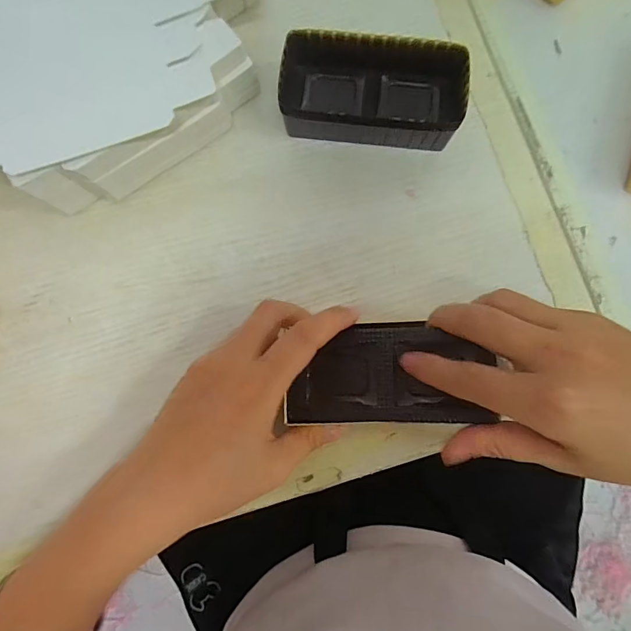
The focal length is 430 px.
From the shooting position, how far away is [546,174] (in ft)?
0.93

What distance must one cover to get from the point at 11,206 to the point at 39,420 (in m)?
0.14

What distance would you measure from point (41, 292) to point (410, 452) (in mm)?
256

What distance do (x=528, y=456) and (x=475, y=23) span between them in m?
0.30

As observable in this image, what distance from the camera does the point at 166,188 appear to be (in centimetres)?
28.7

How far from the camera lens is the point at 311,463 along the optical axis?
0.26m

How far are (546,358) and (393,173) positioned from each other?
165 millimetres

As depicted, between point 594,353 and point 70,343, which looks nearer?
point 594,353

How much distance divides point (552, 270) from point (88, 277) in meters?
0.30

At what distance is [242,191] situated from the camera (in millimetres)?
288

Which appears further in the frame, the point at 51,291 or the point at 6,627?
the point at 51,291

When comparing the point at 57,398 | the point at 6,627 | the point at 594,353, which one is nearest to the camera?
the point at 594,353

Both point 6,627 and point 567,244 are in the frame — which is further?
point 567,244

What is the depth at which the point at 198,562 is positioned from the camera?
1.396 feet

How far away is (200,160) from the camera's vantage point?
0.29 m

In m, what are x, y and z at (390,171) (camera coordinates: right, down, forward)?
(0.051, -0.097, 0.287)

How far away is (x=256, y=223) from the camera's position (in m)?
0.28

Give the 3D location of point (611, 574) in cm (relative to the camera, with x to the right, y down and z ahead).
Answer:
(62.0, 54.2, 89.1)

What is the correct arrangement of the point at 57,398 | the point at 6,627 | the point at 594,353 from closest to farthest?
1. the point at 594,353
2. the point at 6,627
3. the point at 57,398

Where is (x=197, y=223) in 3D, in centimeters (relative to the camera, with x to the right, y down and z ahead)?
(-7.9, -6.2, 28.4)

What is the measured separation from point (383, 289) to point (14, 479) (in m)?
0.26

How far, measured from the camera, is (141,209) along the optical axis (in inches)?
11.18

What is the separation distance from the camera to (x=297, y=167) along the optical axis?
0.29 metres
